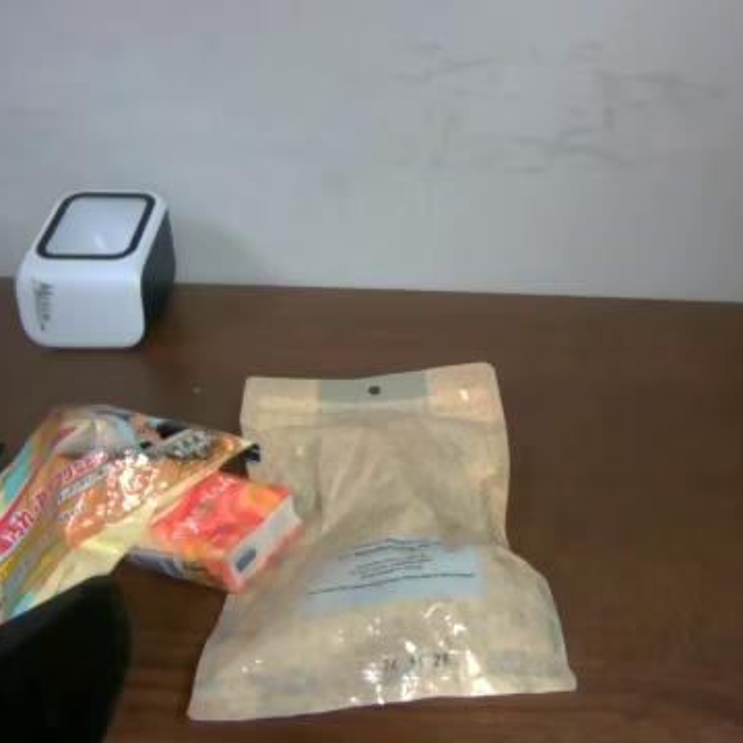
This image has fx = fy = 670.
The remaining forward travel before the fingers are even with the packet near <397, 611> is 12.8 cm.
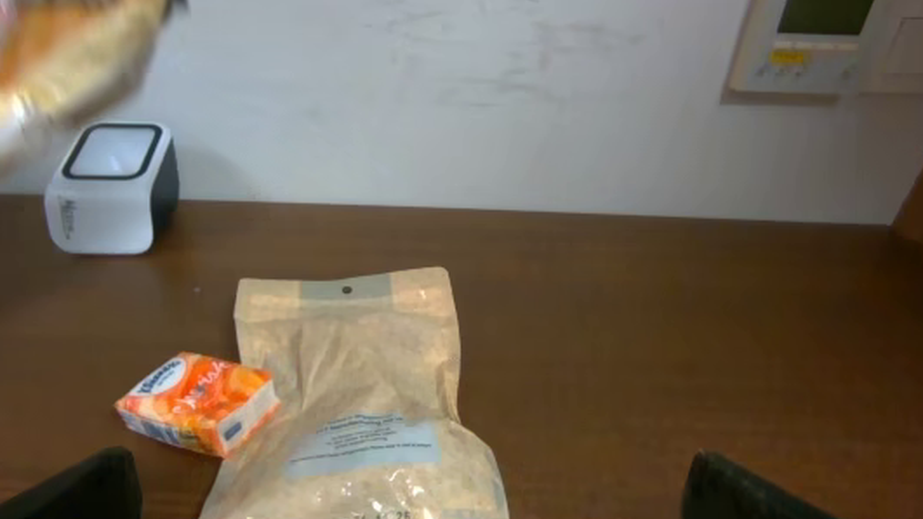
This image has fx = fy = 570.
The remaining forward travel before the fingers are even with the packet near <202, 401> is 17.2 cm.
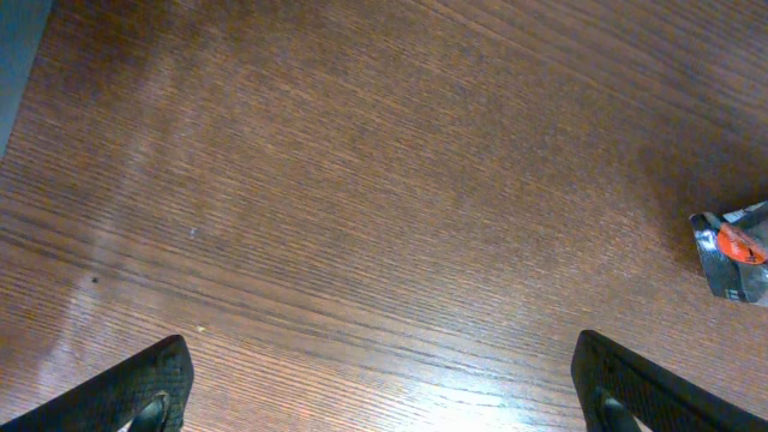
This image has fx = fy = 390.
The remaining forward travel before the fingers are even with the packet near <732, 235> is 8.9 cm.
